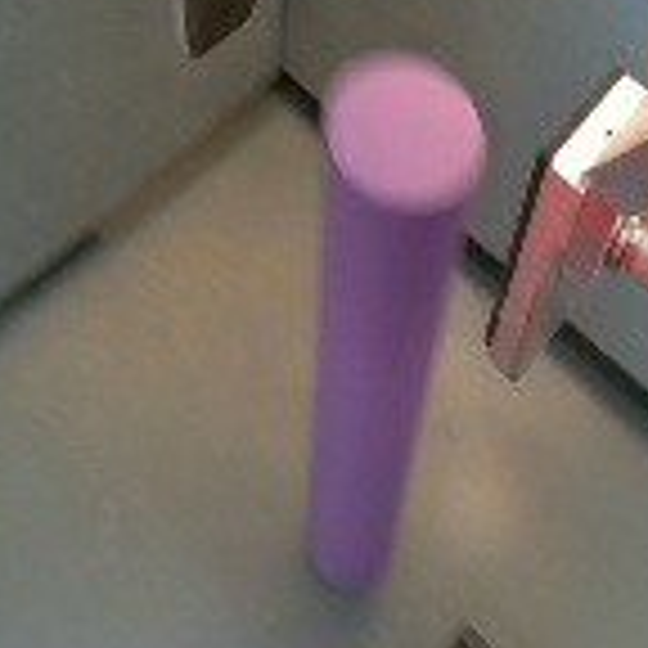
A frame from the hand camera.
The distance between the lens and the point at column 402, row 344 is 161 mm.
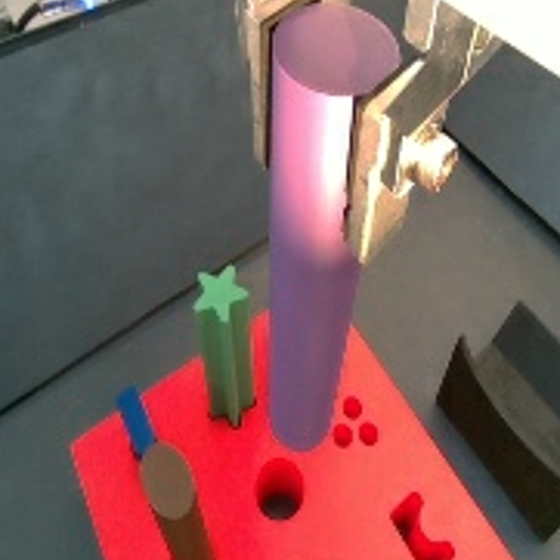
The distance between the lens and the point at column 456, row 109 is 614 mm.
